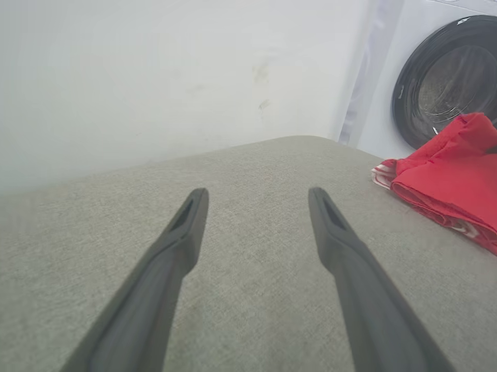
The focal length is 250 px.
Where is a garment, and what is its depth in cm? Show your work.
Pixel: (472, 189)
Edges: (441, 224), (495, 128)
Span in the image = sqrt((495 - 441)**2 + (224 - 128)**2) = 110 px
Real span ~ 13.8 cm
Depth = focal length * real span / span in the image = 250 * 13.8 / 110 = 31.4 cm
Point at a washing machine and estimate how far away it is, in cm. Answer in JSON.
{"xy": [444, 44], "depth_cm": 78.3}
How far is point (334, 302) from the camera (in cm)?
18.0
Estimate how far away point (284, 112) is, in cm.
79.4
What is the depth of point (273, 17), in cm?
61.5
